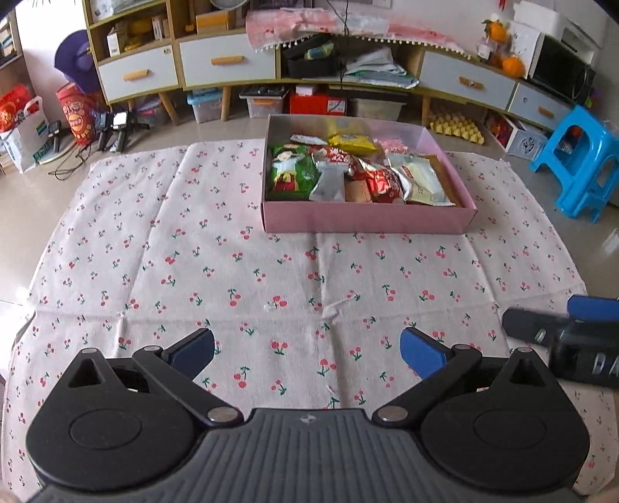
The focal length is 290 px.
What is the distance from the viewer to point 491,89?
33.52 inches

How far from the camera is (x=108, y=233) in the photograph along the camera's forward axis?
30.0cm

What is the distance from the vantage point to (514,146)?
40.41 inches

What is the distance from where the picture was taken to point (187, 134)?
3.337 feet

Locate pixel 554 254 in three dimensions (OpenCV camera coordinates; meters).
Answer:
(0.355, -0.013, 0.299)

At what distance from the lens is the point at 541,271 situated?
11.43 inches

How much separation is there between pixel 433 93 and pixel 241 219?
1045mm

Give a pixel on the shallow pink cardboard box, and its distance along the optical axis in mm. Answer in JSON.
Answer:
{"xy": [368, 223], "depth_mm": 297}

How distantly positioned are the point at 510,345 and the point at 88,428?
0.329 meters

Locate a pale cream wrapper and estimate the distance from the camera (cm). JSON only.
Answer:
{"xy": [420, 182], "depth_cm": 29.7}

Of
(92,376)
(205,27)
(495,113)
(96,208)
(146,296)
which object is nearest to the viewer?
(92,376)

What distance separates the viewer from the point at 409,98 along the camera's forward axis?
1.059 meters

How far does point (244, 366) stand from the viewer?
0.727 ft

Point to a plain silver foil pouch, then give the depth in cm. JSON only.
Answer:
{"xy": [329, 182], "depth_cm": 29.2}

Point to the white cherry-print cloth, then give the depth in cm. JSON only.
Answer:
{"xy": [194, 252], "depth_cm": 28.7}

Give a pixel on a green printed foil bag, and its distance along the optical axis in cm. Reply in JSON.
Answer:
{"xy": [290, 170], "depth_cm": 29.3}

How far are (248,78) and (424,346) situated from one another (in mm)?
1092

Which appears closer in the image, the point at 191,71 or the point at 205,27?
the point at 205,27

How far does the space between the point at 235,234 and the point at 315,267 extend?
0.308ft

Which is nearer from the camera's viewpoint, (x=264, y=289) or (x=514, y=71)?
(x=264, y=289)

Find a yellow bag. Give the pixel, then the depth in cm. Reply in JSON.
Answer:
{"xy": [352, 141], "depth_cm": 35.3}

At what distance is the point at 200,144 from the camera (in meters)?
0.401

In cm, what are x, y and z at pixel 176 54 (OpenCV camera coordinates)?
(-47.7, -76.2, 76.6)
